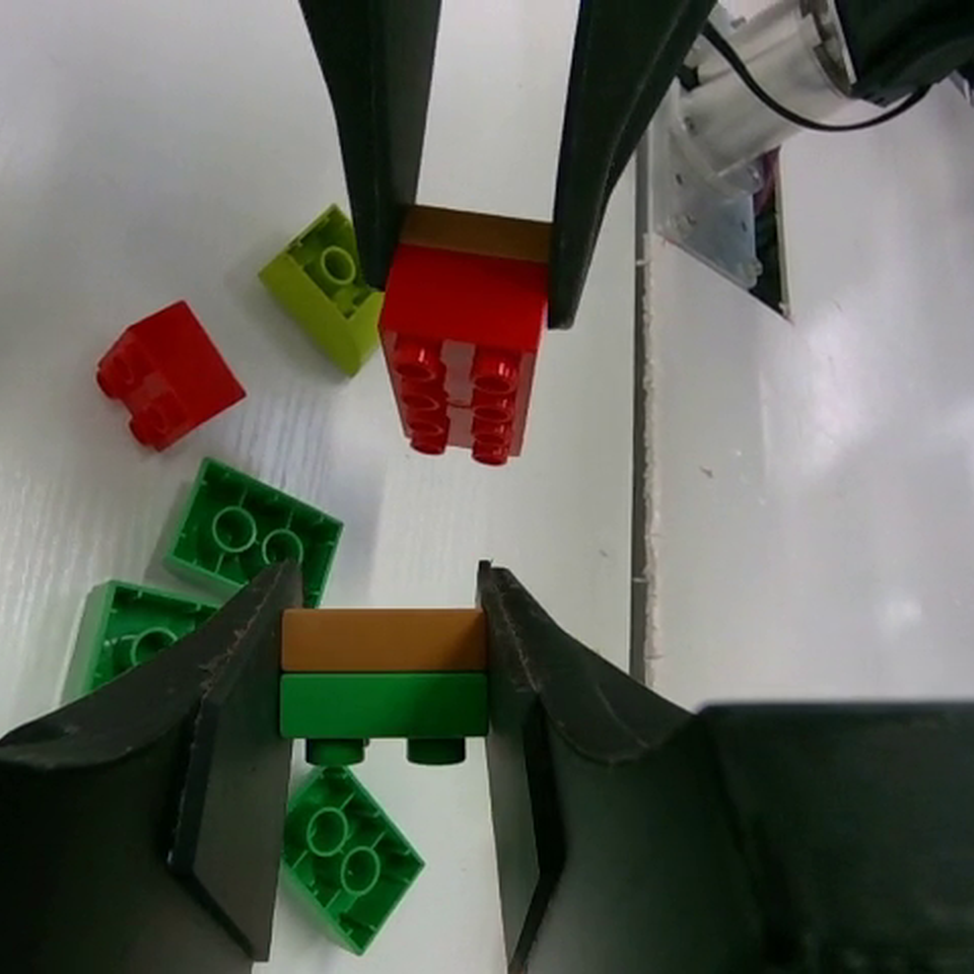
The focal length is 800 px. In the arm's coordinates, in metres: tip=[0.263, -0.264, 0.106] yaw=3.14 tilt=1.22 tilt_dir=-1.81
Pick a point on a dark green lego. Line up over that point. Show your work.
Dark green lego: at (348, 857)
Going straight down, the gripper lands at: (207, 634)
Offset right in the picture ≈ 0.038 m
Offset up in the picture ≈ -0.062 m
Picture right, in the arm's axes = (cos(yaw), sin(yaw)) = (cos(3.14), sin(3.14)) = (-1.000, 0.002)
Picture up, in the arm's axes = (-sin(yaw), cos(yaw)) = (-0.002, -1.000)
Move = offset right × picture right + offset up × picture up = 0.038 × (-1.000, 0.002) + (-0.062) × (-0.002, -1.000) = (-0.038, 0.062) m
Goal = tip + move = (0.263, -0.264) + (-0.038, 0.062) = (0.225, -0.202) m
Length of the move = √((-0.038)² + 0.062²) = 0.073 m
Lined up already (within 0.02 m)? 0.073 ≥ 0.02, so no
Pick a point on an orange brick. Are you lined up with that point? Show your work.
Orange brick: at (325, 640)
Going straight down, the gripper lands at: (207, 634)
Offset right in the picture ≈ -0.022 m, ignoring height (the point only appears right of the landing spot because of the viewpoint)
Offset up in the picture ≈ -0.012 m
Picture right, in the arm's axes = (cos(yaw), sin(yaw)) = (cos(3.14), sin(3.14)) = (-1.000, 0.002)
Picture up, in the arm's axes = (-sin(yaw), cos(yaw)) = (-0.002, -1.000)
Move = offset right × picture right + offset up × picture up = -0.022 × (-1.000, 0.002) + (-0.012) × (-0.002, -1.000) = (0.022, 0.012) m
Goal = tip + move = (0.263, -0.264) + (0.022, 0.012) = (0.285, -0.252) m
Length of the move = √(0.022² + 0.012²) = 0.025 m
Lined up (within 0.02 m)? 0.025 ≥ 0.02, so no
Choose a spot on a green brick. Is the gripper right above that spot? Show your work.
Green brick: at (240, 526)
Going straight down, the gripper lands at: (207, 634)
Offset right in the picture ≈ 0.002 m
Offset up in the picture ≈ 0.030 m
Picture right, in the arm's axes = (cos(yaw), sin(yaw)) = (cos(3.14), sin(3.14)) = (-1.000, 0.002)
Picture up, in the arm's axes = (-sin(yaw), cos(yaw)) = (-0.002, -1.000)
Move = offset right × picture right + offset up × picture up = 0.002 × (-1.000, 0.002) + 0.030 × (-0.002, -1.000) = (-0.002, -0.030) m
Goal = tip + move = (0.263, -0.264) + (-0.002, -0.030) = (0.261, -0.294) m
Length of the move = √((-0.002)² + (-0.030)²) = 0.030 m
Lined up (within 0.02 m)? 0.030 ≥ 0.02, so no
